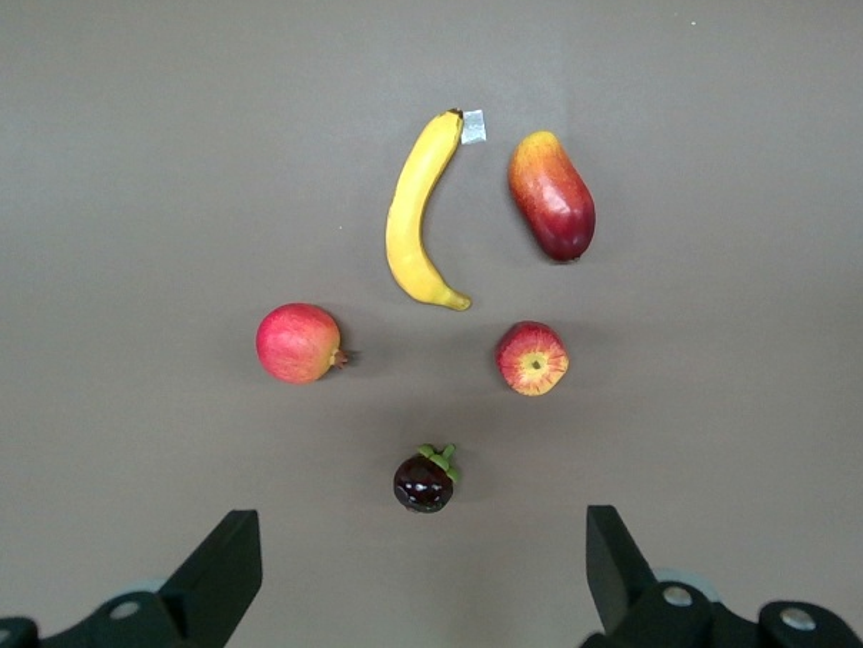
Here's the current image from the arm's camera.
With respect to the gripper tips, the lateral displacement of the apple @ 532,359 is seven centimetres to the right.
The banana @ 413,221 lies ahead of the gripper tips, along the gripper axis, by thirty-six centimetres.
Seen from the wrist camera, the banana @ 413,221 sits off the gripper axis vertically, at eleven centimetres up.
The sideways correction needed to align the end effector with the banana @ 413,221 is four centimetres to the left.
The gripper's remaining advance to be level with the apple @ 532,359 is thirty-five centimetres.
